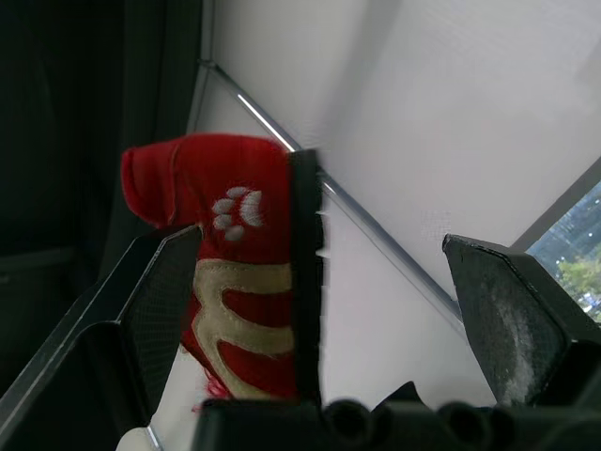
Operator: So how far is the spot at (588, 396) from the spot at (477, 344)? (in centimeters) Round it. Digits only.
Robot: 3
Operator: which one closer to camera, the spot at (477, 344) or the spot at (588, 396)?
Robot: spot at (588, 396)
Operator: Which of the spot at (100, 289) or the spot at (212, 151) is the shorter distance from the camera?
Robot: spot at (100, 289)
